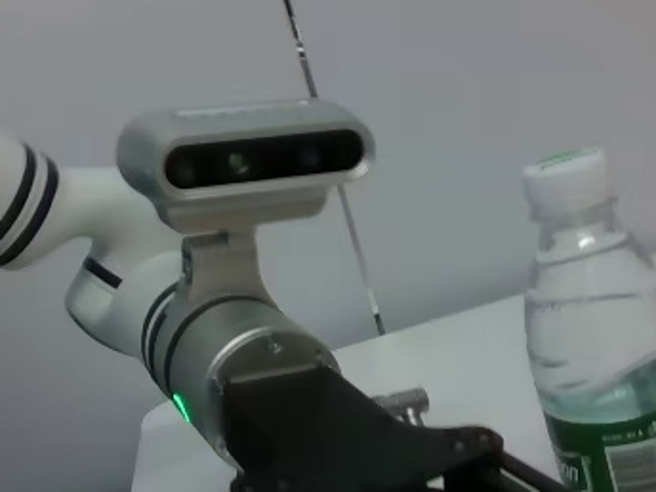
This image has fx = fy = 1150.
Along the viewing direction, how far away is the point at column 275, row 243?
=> 88.6 centimeters
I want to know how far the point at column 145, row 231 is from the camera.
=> 54.5 centimeters
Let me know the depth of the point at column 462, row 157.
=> 87.1 centimeters
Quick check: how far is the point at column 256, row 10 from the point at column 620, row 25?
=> 26.2 centimeters
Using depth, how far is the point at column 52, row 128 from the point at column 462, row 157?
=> 30.4 centimeters
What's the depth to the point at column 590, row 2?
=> 84.4 centimeters
